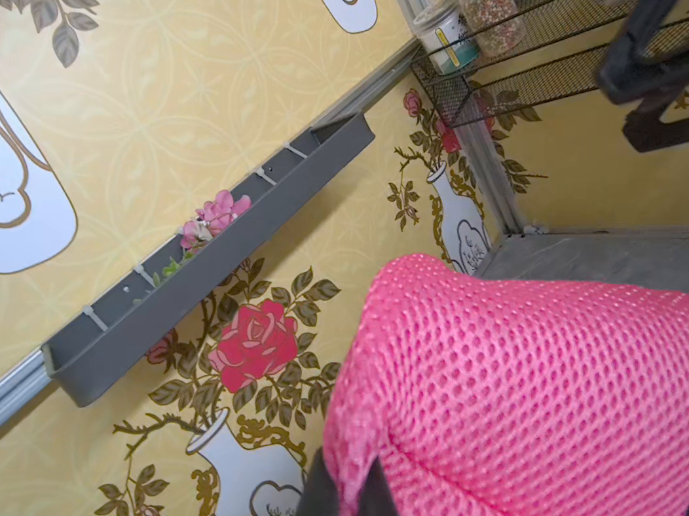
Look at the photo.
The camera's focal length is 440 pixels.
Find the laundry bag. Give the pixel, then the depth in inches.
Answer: (542,420), 4.4 inches
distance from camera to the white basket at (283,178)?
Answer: I don't see a white basket.
